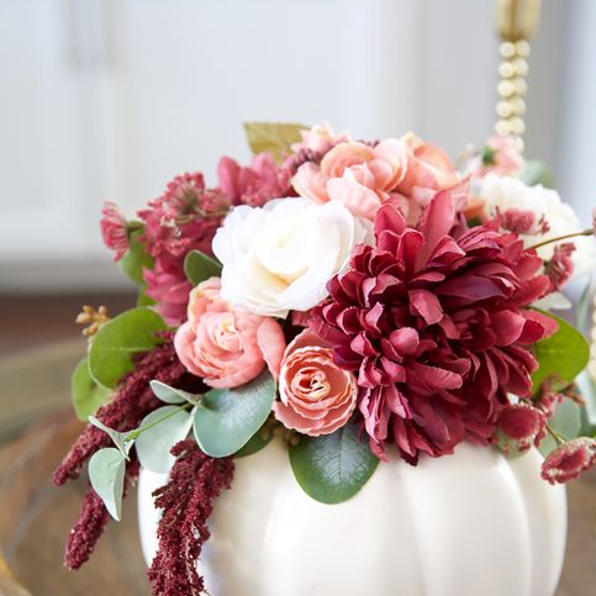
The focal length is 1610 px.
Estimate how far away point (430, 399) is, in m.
0.80
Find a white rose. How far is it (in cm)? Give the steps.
Position in the image: (285, 253)
Edges: (222, 278), (368, 222)
Apparent size = sqrt((368 - 222)^2 + (278 - 222)^2) = 156 px
True size ≈ 7.7 cm
Depth = focal length * true size / apparent size = 1610 * 7.7 / 156 = 79.5 cm
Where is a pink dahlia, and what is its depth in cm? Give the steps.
Position in the image: (436, 328)
Edges: (413, 462), (451, 198)
Apparent size = sqrt((451 - 413)^2 + (462 - 198)^2) = 267 px
True size ≈ 13.1 cm
Depth = focal length * true size / apparent size = 1610 * 13.1 / 267 = 79.0 cm
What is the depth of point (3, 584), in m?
0.87
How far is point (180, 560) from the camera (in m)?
0.80
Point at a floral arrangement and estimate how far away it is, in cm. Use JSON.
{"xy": [331, 336], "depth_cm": 79.2}
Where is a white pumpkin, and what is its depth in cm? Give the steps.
Position in the image: (375, 563)
Edges: (146, 559), (564, 548)
Apparent size = sqrt((564 - 146)^2 + (559 - 548)^2) = 418 px
True size ≈ 21.3 cm
Depth = focal length * true size / apparent size = 1610 * 21.3 / 418 = 82.0 cm
